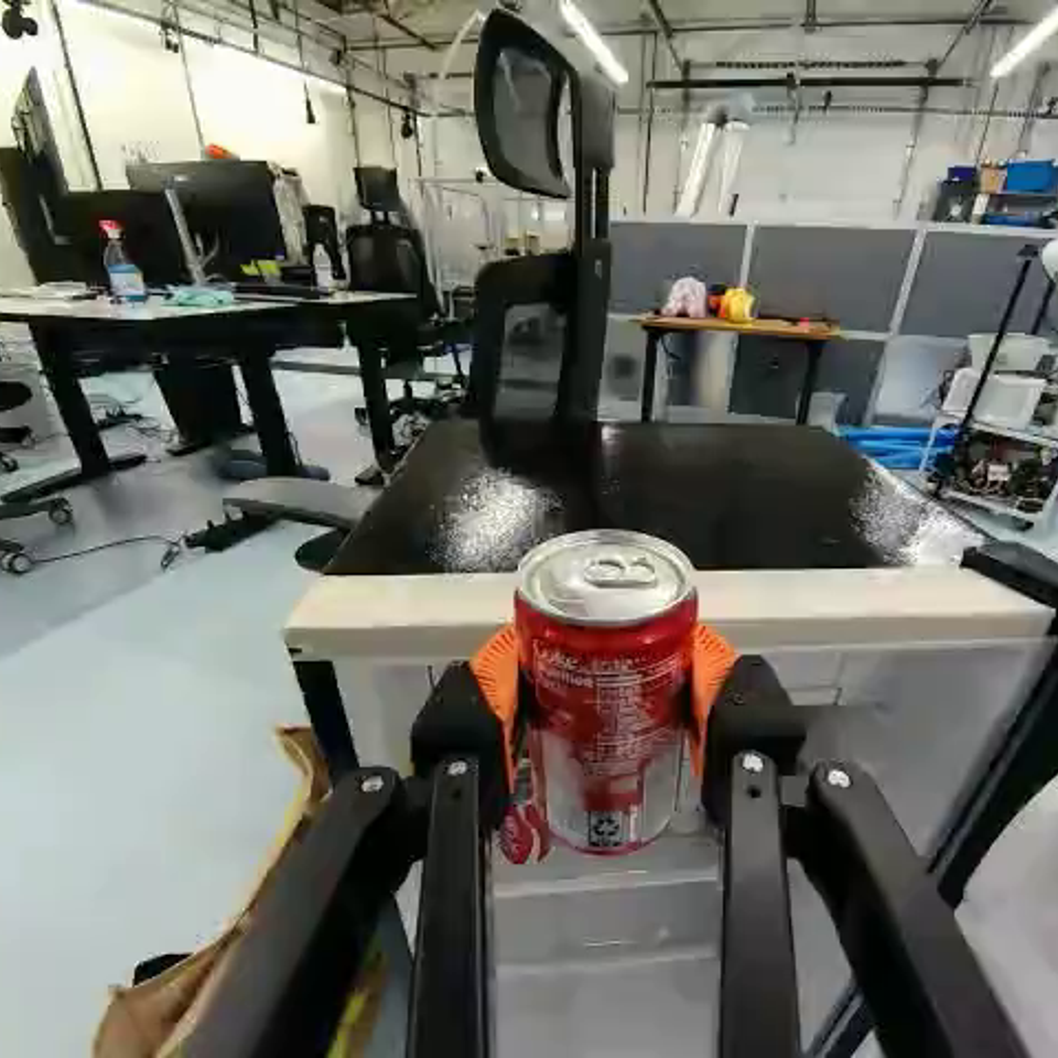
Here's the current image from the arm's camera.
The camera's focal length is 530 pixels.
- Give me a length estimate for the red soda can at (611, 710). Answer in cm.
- 11.1 centimeters
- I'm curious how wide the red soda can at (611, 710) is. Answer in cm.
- 4.4 centimeters
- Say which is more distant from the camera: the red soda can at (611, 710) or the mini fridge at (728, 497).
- The mini fridge
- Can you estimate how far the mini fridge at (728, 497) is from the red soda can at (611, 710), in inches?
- 12.6 inches
